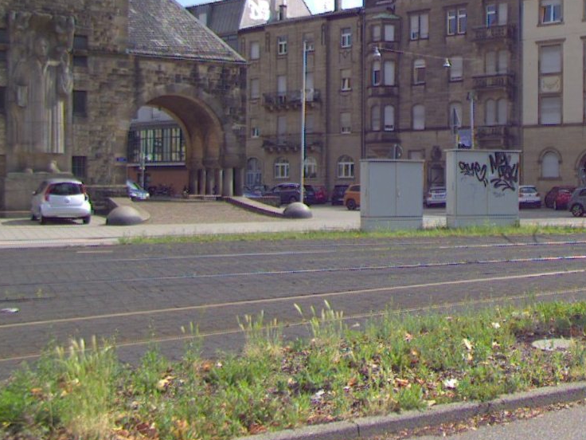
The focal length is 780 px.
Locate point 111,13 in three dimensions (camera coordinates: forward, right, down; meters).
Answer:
(35.21, -7.79, -8.67)

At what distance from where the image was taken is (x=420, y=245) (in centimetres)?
1495

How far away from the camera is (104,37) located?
35.2 m

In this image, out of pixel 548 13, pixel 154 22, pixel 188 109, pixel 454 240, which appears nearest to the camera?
pixel 454 240

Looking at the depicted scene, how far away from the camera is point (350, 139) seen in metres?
67.3

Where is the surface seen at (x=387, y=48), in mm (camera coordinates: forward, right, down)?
(63677, 7793, -13627)

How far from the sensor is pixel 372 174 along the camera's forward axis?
1965 cm

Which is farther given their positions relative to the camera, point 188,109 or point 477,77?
point 477,77

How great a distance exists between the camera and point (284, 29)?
2816 inches

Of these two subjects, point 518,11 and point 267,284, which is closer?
point 267,284

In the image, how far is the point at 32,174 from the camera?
33.8 metres

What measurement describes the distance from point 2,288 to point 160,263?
105 inches

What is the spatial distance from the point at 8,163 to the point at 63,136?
2314 millimetres

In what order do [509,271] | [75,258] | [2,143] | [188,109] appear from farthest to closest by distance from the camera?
[188,109], [2,143], [75,258], [509,271]

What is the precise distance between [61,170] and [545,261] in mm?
26170

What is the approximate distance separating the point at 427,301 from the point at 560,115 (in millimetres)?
49867

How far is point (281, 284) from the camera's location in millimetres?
9671

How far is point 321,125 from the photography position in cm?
6899

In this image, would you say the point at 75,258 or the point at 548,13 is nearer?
the point at 75,258

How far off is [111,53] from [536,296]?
30630 millimetres

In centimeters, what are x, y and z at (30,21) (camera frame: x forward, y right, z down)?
(3406, -1071, -795)

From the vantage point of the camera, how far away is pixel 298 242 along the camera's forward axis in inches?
627

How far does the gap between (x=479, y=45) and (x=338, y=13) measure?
14581 millimetres
